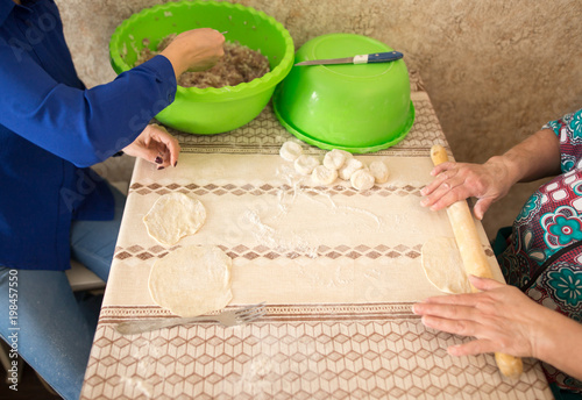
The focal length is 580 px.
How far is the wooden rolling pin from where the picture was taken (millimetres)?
965 millimeters

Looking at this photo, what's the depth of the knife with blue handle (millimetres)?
1125 millimeters

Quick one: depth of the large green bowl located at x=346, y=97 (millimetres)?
1083 millimeters

